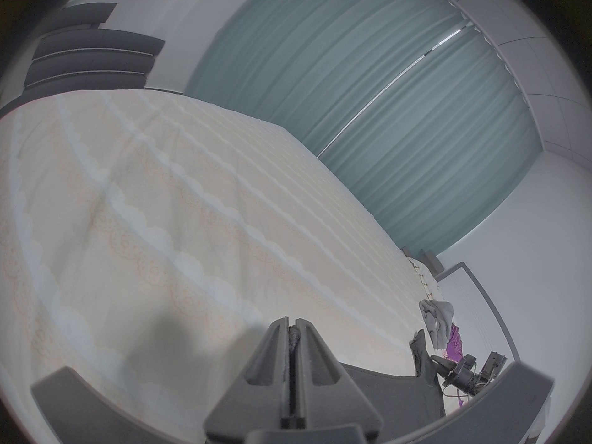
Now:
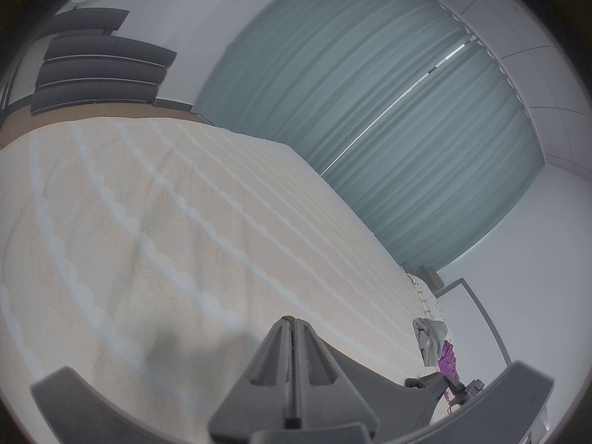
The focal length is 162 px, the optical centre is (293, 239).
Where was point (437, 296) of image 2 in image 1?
[437, 280]
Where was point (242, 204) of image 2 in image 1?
[235, 166]
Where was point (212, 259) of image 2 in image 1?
[196, 216]
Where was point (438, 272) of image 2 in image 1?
[438, 256]
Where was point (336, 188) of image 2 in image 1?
[333, 170]
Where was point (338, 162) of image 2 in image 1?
[334, 144]
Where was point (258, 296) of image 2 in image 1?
[256, 262]
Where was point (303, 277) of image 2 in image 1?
[308, 246]
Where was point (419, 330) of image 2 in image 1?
[425, 312]
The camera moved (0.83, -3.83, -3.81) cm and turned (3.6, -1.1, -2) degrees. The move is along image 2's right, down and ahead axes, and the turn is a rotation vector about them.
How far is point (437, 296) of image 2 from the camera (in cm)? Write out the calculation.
Same point in image 1: (437, 280)
Lens distortion: too large to triangulate
Estimated depth ≈ 129.7 cm
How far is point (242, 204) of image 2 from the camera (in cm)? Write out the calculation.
Same point in image 1: (235, 166)
Lens distortion: too large to triangulate
Estimated depth ≈ 27.5 cm
